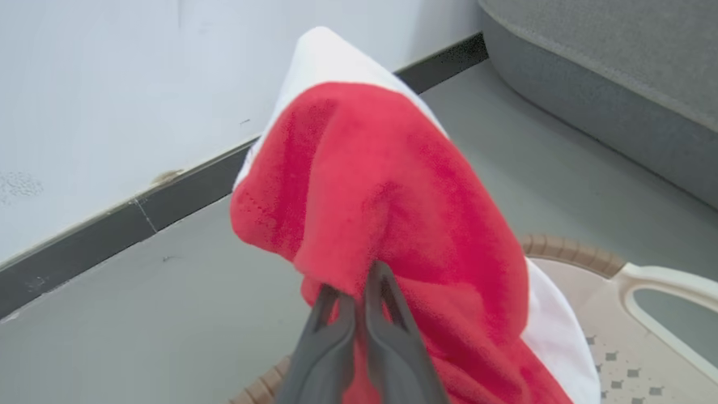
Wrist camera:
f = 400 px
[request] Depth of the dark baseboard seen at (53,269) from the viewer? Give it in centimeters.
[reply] 32.5 centimetres.
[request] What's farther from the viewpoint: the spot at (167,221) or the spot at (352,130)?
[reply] The spot at (167,221).
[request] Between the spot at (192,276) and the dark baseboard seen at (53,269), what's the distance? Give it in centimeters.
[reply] 11.6 centimetres.
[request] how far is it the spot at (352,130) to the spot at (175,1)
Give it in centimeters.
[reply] 25.3 centimetres.
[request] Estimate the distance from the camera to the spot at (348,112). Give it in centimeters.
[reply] 9.2 centimetres.
